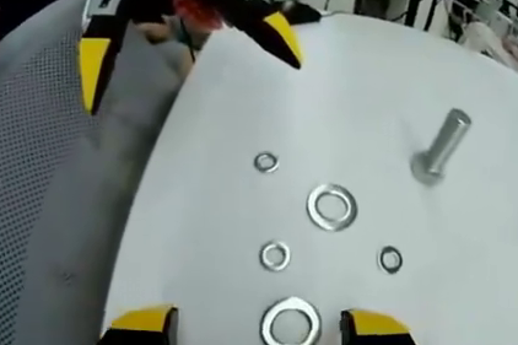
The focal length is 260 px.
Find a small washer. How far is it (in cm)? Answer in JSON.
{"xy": [273, 265], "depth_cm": 15.8}
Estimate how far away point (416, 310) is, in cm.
13.3
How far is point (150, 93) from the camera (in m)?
0.241
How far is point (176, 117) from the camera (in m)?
0.241
